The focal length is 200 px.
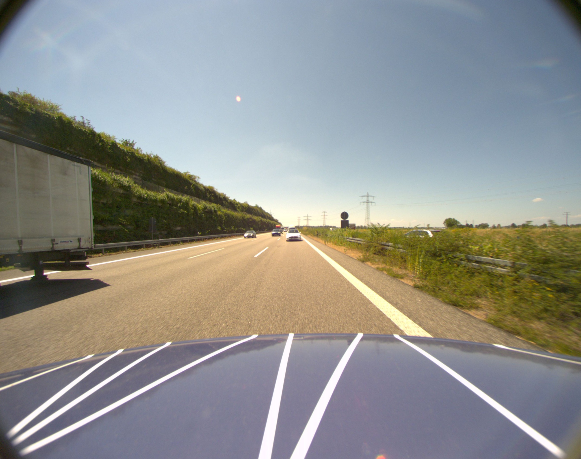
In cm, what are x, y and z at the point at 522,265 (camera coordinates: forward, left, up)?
(422, -478, -71)

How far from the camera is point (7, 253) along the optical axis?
4880 millimetres

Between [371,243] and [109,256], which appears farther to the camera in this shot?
[109,256]

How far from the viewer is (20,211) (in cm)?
514

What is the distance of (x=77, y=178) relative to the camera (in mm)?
6547

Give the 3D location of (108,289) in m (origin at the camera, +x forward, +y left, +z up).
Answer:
(6.09, 5.45, -1.72)

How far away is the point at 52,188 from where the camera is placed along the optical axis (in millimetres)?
5841

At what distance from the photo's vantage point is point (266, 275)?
7.37 metres

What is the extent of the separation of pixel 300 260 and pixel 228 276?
13.5 ft

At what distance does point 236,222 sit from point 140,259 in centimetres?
4718

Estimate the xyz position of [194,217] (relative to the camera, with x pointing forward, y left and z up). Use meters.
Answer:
(34.65, 16.46, 2.45)

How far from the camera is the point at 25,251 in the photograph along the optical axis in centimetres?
522

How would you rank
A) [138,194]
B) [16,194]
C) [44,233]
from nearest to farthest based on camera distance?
1. [16,194]
2. [44,233]
3. [138,194]

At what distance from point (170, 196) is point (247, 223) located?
46.0 meters

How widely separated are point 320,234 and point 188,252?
67.3ft

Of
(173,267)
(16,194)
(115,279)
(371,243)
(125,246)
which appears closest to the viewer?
(16,194)

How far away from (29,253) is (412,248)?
1101 centimetres

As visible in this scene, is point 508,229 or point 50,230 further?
point 508,229

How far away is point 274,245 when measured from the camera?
20.0 m

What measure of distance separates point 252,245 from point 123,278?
13265 mm

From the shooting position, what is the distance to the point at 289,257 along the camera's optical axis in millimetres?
11868

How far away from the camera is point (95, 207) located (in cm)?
708

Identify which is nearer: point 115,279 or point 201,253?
point 115,279
